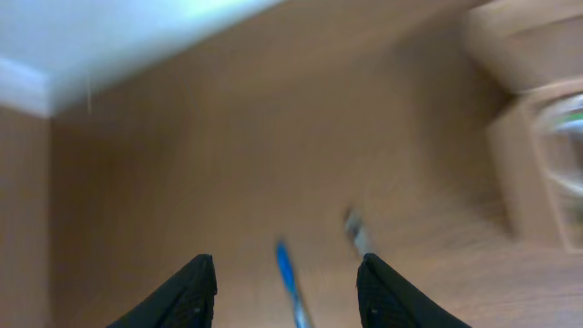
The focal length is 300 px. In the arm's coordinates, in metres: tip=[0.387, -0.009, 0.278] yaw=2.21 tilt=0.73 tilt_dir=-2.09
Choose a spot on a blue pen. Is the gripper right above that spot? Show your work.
Blue pen: at (301, 314)
Going straight down, the gripper lands at: (370, 237)
Error right in the picture ~ -0.089 m
Error up in the picture ~ -0.098 m
Picture right, in the arm's axes = (cos(yaw), sin(yaw)) = (cos(2.21), sin(2.21)) = (-0.597, 0.803)
Picture up, in the arm's axes = (-sin(yaw), cos(yaw)) = (-0.803, -0.597)
Move = error right * picture right + error up * picture up = -0.089 * (-0.597, 0.803) + (-0.098) * (-0.803, -0.597) = (0.132, -0.013) m
New position = tip + move = (0.387, -0.009) + (0.132, -0.013) = (0.519, -0.022) m
Length of the move = sqrt(0.132**2 + (-0.013)**2) = 0.133 m
Lined up (within 0.02 m)? 0.133 >= 0.02, so no
